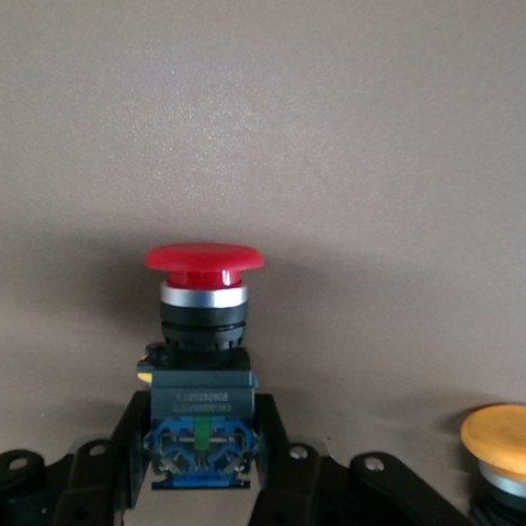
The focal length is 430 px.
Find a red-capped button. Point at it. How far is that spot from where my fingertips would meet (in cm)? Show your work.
Where the fingertips would meet: pixel (207, 419), depth ≈ 16.4 cm
Red-capped button: pixel (196, 265), depth ≈ 12.7 cm
Ahead = object depth - fingertip depth = 12.7 - 16.4 = -3.7 cm
Right of the fingertips ≈ -0.1 cm
Down from the fingertips ≈ -5.9 cm
Total distance = sqrt(ahead^2 + right^2 + down^2) = sqrt((-3.7)^2 + (-0.1)^2 + (-5.9)^2) = 7.0 cm
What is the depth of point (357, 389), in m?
0.161
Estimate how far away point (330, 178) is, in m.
0.149
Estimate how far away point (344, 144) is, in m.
0.148
